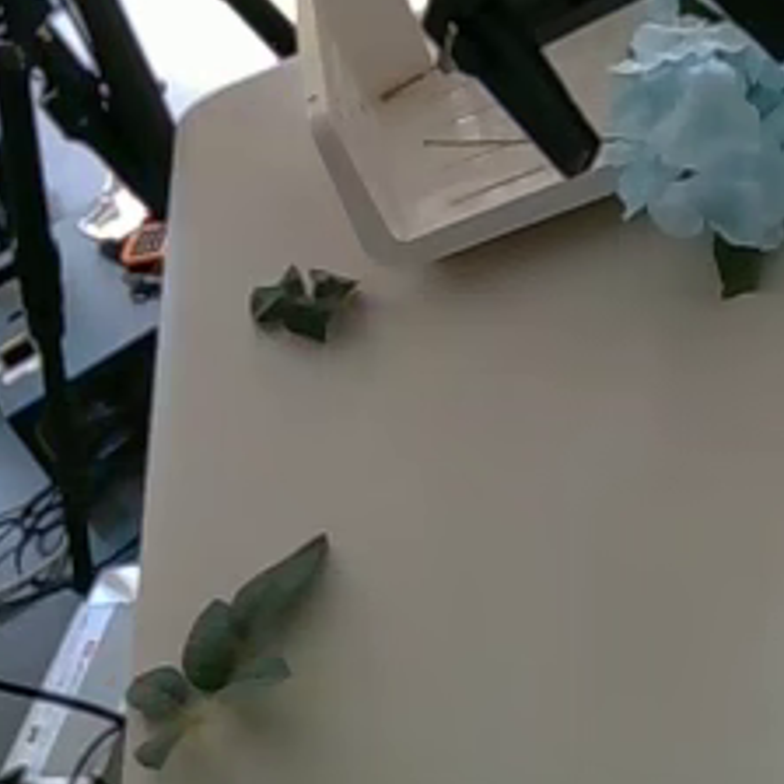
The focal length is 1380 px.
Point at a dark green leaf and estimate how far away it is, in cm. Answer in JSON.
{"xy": [215, 649], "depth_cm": 65.6}
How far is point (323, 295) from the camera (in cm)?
85.7
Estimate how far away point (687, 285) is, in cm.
77.3
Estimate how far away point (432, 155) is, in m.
0.950
